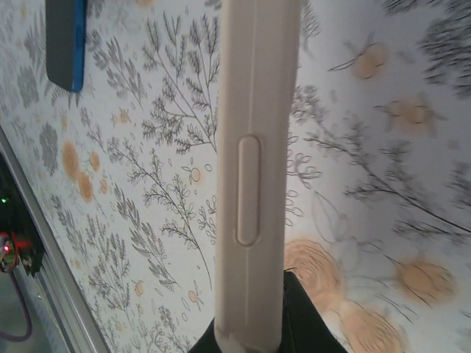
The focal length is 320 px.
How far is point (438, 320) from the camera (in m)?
0.126
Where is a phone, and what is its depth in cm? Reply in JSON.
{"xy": [59, 60], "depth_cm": 29.9}
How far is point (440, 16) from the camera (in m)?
0.113
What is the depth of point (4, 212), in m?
0.435
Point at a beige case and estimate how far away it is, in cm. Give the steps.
Location: (260, 21)
Opposite edges: (218, 174), (285, 177)
Size in pixels = sqrt((285 - 218)^2 + (177 - 174)^2) = 67 px
Actual size: about 1.1 cm
Distance from the camera = focal length * actual size / size in pixels = 320 * 1.1 / 67 = 5.3 cm
